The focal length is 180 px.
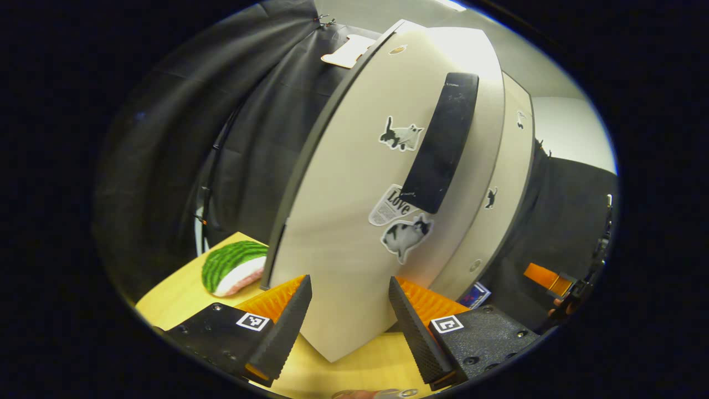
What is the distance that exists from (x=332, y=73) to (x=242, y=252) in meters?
0.757

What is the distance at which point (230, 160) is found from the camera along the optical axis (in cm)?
50.7

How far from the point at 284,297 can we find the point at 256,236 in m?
0.654

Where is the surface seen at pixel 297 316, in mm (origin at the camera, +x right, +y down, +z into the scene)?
(-36, 83, 86)

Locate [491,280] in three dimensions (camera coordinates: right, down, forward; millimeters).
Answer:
(815, 534, 715)

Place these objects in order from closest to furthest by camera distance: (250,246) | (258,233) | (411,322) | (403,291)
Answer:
(411,322) < (403,291) < (250,246) < (258,233)

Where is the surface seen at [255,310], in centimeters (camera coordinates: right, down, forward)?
(-5.7, 7.1, 7.2)

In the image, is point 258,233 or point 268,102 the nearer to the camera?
point 268,102

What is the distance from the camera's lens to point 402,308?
9.2 cm

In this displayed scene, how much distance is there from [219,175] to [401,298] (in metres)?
0.681

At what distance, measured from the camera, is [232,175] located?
0.531 meters

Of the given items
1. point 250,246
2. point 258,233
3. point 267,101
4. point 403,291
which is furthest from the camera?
point 258,233

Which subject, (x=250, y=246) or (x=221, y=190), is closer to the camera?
(x=250, y=246)

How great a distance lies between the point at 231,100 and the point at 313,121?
1.059ft

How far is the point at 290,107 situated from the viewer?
1.770 ft

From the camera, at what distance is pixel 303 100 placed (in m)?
0.537

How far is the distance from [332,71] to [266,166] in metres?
0.501

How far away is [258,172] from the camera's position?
1.895 ft

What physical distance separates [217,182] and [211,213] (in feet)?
0.465

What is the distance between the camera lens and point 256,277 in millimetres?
390

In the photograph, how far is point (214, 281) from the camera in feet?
0.883

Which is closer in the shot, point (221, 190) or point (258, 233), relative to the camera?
point (221, 190)

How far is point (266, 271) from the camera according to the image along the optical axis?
0.304 meters
